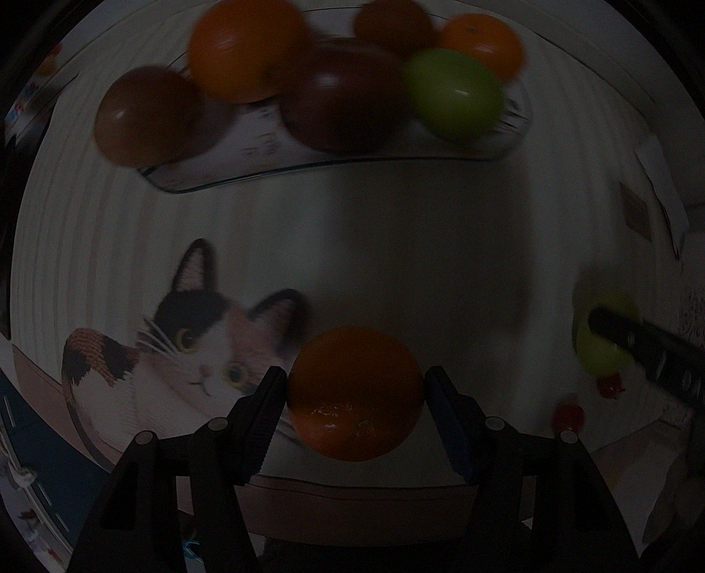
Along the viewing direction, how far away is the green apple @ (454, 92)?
95 mm
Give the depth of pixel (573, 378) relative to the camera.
158 mm
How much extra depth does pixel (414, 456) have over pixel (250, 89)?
54 mm
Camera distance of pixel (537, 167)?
153 mm
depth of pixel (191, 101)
96 mm
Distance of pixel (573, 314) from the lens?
156 mm
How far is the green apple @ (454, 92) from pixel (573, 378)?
217 mm
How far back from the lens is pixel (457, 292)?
153 mm
